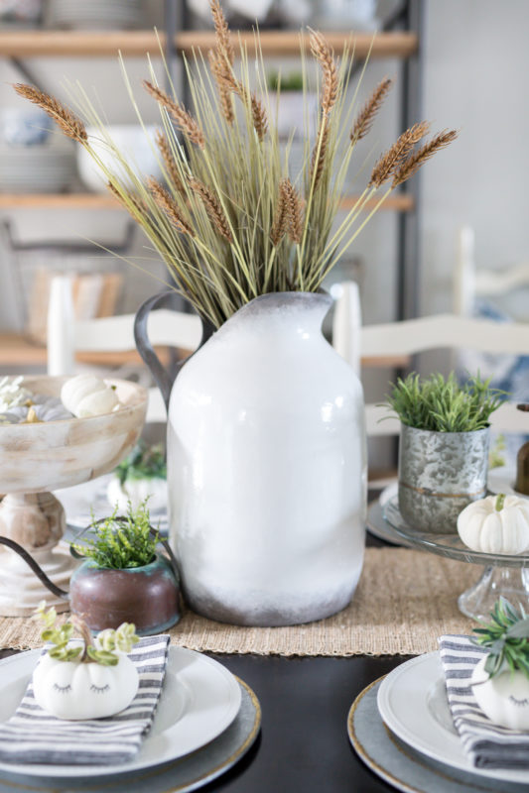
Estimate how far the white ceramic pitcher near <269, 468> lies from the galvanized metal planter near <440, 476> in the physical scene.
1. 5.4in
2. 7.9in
2.
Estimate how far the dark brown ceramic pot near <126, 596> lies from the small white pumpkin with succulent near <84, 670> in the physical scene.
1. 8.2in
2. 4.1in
1.
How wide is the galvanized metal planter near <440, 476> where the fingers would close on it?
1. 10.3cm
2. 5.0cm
1.
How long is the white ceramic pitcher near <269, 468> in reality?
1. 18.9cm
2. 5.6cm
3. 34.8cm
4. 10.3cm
3.
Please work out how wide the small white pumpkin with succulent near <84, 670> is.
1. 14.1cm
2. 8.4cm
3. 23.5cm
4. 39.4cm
2.
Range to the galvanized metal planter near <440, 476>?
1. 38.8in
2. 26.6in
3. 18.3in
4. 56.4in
4.
